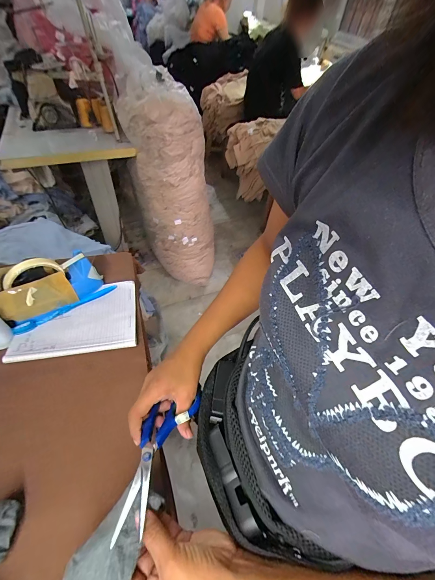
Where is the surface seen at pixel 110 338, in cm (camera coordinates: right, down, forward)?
(-19.0, 8.6, 47.1)

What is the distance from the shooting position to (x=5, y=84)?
1210 millimetres

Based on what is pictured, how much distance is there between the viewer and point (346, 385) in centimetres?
17.2

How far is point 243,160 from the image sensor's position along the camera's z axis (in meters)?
1.73

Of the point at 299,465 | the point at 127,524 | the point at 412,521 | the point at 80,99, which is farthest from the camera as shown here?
the point at 80,99

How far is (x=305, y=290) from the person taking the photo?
201mm

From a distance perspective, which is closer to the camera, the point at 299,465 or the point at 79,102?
the point at 299,465

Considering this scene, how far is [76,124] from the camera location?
4.109ft

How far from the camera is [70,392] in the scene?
1.391 feet

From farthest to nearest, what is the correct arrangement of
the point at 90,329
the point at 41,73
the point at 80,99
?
1. the point at 80,99
2. the point at 41,73
3. the point at 90,329

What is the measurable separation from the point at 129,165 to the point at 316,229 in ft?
4.47

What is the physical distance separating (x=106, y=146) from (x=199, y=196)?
0.48 m

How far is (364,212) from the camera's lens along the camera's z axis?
0.16 meters

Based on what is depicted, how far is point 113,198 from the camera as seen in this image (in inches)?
67.28

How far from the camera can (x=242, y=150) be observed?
67.10 inches

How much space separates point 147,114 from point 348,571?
126.1cm

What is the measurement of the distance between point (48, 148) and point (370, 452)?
150.5 centimetres

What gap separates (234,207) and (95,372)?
1.87 m

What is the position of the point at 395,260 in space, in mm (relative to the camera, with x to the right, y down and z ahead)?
(98, -16, 147)

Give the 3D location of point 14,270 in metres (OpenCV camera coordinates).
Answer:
(-0.323, -0.032, 0.422)

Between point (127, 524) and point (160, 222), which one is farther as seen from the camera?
point (160, 222)

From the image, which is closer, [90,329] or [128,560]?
[128,560]

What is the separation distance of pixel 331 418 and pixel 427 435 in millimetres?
51
